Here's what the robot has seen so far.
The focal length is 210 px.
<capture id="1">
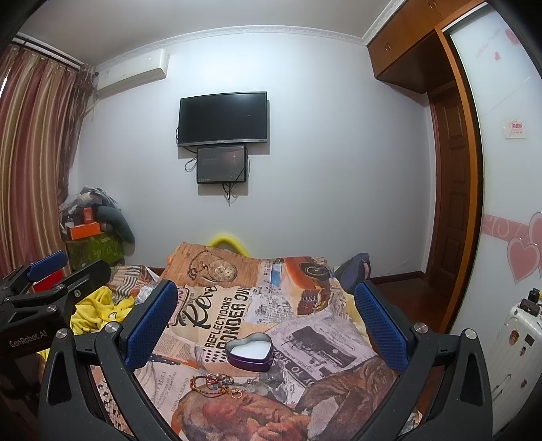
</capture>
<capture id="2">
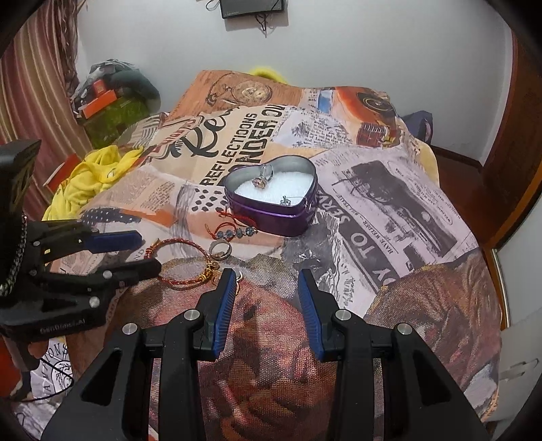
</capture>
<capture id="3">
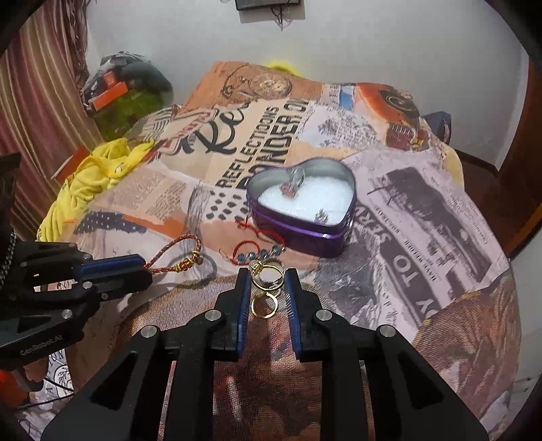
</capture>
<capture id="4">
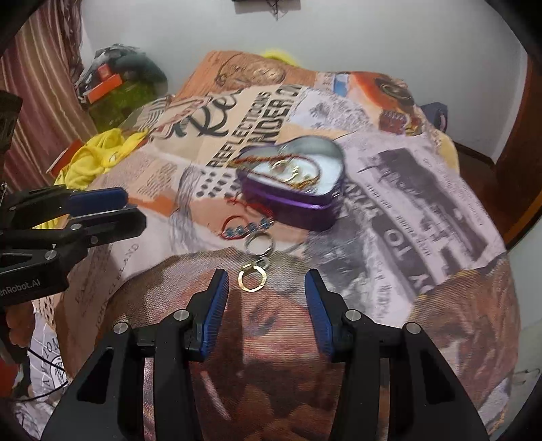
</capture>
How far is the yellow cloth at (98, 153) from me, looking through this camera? 45 cm.
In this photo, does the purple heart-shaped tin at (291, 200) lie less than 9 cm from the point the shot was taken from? No.
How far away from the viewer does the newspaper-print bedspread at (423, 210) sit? 15 cm.
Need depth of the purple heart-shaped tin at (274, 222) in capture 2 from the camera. 19 cm.
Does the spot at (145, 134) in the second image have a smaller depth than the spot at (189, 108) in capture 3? No.
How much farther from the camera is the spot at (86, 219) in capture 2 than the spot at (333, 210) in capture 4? 7 cm.
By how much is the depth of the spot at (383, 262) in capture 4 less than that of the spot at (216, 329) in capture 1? 35 cm.
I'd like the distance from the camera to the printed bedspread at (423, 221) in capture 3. 17 cm.
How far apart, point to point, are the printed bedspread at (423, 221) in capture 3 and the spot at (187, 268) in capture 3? 22 cm.
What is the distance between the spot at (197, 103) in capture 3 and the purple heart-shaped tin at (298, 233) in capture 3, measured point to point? 57 cm.
